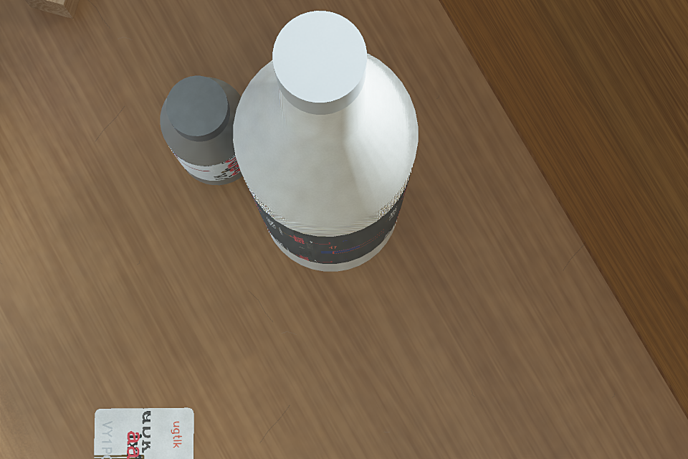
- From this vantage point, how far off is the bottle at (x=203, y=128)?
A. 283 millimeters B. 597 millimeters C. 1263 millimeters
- B. 597 millimeters
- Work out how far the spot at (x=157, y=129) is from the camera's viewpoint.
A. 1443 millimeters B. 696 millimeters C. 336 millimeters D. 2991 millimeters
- B. 696 millimeters
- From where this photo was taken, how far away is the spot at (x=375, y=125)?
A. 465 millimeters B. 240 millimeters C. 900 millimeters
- A. 465 millimeters
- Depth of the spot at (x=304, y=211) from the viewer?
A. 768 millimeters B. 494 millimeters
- B. 494 millimeters
